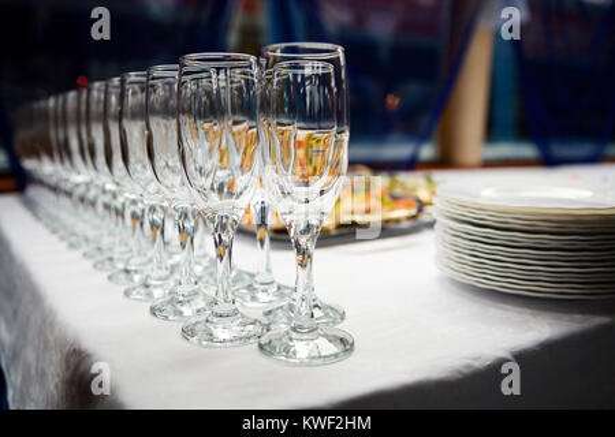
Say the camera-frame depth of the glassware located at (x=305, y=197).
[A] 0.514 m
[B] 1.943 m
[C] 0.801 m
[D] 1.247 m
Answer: [A] 0.514 m
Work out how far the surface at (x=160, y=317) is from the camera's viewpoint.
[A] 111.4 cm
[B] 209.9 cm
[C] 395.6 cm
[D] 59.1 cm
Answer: [D] 59.1 cm
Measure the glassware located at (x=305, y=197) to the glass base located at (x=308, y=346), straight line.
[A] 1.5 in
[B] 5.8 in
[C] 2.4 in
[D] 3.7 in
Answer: [D] 3.7 in
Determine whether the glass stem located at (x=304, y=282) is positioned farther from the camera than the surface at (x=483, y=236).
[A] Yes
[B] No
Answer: [B] No
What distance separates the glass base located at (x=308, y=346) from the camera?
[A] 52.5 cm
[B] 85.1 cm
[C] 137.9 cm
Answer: [A] 52.5 cm
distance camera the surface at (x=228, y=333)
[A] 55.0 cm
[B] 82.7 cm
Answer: [A] 55.0 cm
